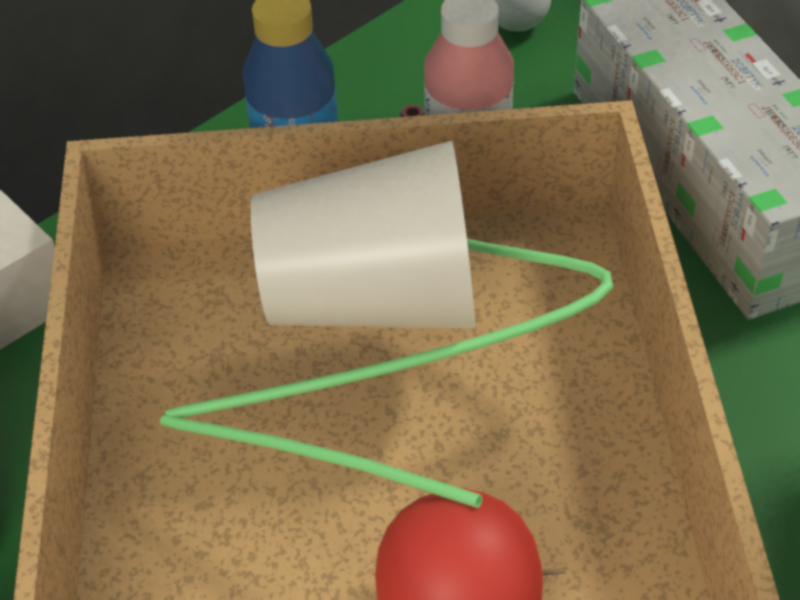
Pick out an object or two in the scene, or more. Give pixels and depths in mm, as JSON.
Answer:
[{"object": "cup", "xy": [367, 246], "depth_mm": 623}]

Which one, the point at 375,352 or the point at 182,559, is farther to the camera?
the point at 375,352

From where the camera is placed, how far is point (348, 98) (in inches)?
34.29

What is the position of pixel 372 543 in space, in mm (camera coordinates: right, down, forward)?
(-13, 113, 653)

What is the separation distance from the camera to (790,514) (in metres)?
0.66

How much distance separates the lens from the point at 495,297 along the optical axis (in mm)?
753

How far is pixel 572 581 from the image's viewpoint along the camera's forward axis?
637 millimetres

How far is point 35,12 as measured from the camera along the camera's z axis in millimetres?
1093

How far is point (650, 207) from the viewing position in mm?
694

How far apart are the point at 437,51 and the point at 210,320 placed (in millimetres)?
188

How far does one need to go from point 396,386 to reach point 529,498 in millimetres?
94

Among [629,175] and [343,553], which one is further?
[629,175]

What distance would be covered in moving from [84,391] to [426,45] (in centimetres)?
34.5

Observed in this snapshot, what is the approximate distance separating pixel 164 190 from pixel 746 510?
1.172ft

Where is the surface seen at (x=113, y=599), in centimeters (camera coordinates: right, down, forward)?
(-13.0, 13.6, 63.7)

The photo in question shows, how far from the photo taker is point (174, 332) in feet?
2.44

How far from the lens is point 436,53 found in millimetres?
749
